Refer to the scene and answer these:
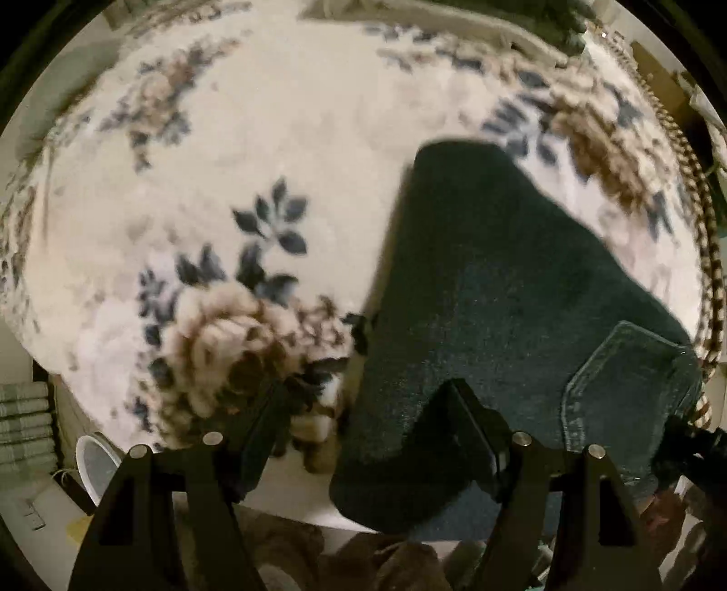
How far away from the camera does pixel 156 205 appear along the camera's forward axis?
0.149 metres

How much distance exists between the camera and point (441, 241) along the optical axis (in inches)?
5.27

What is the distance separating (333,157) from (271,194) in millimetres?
47

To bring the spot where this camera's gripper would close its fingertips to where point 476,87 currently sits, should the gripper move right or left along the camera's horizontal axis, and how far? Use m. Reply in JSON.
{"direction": "right", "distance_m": 0.103}

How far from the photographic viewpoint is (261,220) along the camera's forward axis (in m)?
0.155

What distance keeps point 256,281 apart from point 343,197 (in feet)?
0.237

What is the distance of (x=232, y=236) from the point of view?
0.499ft

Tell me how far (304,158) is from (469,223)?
0.370 ft

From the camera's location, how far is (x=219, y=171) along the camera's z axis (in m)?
0.156

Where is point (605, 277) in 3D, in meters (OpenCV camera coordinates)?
(0.154, -0.020, 0.130)

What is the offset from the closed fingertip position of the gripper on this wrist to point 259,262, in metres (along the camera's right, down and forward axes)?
(-0.061, -0.061, 0.021)

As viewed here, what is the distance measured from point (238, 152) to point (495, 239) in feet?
0.573

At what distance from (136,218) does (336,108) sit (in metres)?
0.170

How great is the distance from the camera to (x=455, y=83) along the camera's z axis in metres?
0.181

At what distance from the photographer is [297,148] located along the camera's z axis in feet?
0.534

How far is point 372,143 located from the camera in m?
0.167

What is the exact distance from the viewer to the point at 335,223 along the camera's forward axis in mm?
158

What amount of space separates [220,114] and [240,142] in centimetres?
4.3

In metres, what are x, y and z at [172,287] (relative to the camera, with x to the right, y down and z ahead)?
(-0.123, -0.013, 0.147)

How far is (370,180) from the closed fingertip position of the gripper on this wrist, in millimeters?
121

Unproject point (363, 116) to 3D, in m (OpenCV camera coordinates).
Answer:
(-0.001, -0.140, 0.168)
